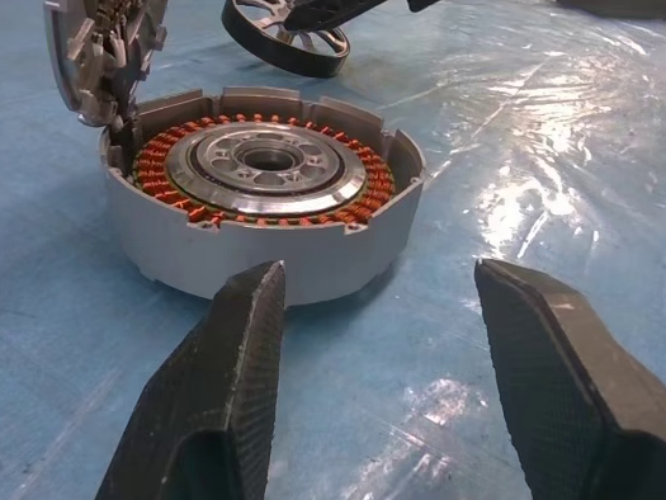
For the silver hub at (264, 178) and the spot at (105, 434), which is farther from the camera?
the silver hub at (264, 178)

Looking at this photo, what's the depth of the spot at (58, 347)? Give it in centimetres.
12cm

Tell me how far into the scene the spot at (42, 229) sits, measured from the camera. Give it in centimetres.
15cm

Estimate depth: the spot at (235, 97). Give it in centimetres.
18cm

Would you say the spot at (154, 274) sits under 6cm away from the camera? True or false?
false

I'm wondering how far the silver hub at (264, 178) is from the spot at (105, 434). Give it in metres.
0.08m

